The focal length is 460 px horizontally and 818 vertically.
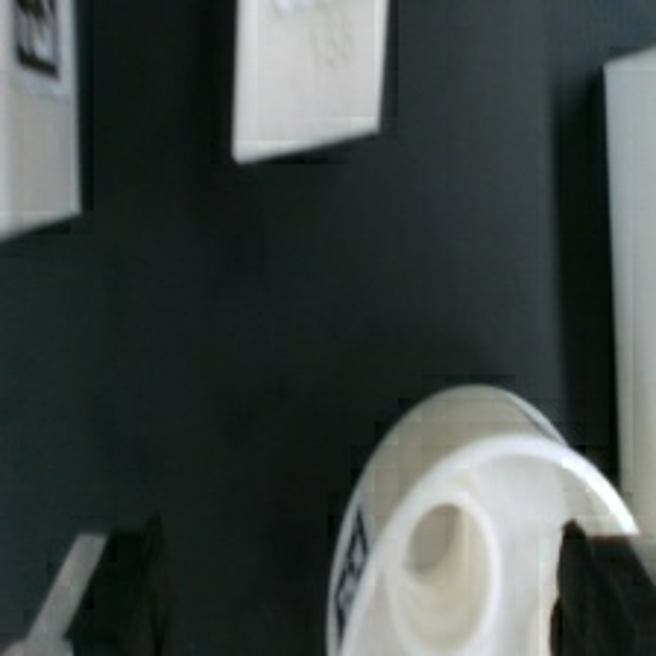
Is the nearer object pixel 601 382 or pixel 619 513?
pixel 619 513

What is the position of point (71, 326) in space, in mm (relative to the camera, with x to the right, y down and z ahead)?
(-84, 1, 149)

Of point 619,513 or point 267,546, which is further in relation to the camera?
point 267,546

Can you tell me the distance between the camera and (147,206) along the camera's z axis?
146mm

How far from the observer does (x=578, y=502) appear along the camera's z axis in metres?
0.153

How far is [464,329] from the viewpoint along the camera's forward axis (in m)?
0.156

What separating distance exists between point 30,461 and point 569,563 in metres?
0.159

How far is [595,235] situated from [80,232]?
0.167m

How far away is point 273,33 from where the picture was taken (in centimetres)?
11.0

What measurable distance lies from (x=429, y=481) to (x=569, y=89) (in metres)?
0.086

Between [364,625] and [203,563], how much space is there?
0.186 ft

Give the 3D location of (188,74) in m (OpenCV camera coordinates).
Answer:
(-0.044, -0.043, 0.143)

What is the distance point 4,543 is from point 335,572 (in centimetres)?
11.2

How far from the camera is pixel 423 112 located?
148mm

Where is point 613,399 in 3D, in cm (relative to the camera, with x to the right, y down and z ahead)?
(9.7, 1.5, 16.0)

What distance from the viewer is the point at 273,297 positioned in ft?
0.497

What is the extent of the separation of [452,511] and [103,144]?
12.9 cm

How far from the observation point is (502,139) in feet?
0.491

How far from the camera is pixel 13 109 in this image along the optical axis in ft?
0.371

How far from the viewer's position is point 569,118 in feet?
0.492
